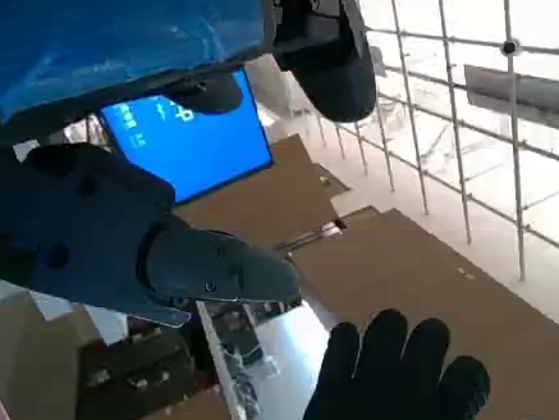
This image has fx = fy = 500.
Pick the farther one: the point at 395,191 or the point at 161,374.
The point at 395,191
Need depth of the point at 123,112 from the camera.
Approximately 111 centimeters
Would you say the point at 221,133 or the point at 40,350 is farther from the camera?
The point at 40,350
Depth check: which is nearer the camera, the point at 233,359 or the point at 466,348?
The point at 466,348
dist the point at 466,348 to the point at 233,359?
Approximately 129 centimeters
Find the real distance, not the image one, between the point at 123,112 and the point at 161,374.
Approximately 201 centimeters
